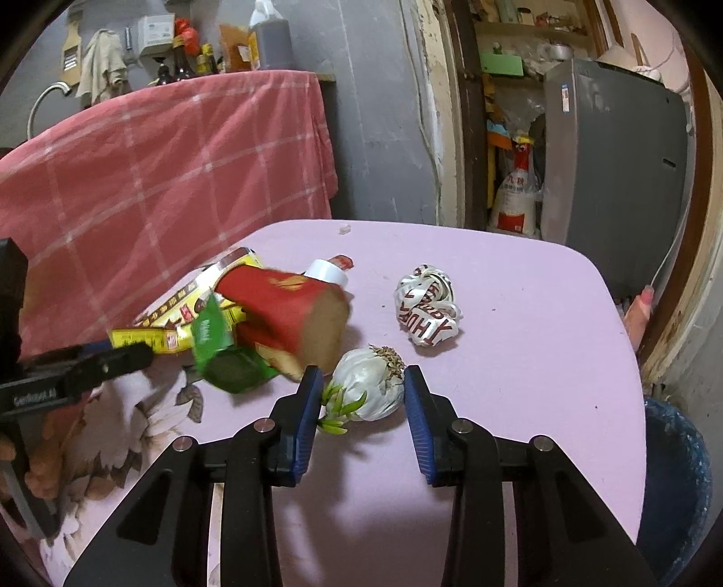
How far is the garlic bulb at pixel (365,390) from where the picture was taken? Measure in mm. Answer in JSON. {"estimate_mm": 106}
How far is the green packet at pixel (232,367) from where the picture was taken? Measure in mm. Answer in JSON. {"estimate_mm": 131}
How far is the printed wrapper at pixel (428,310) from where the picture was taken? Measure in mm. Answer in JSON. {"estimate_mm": 156}
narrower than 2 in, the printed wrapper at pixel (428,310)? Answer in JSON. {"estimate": true}
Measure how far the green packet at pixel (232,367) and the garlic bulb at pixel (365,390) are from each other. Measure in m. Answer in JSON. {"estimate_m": 0.073}
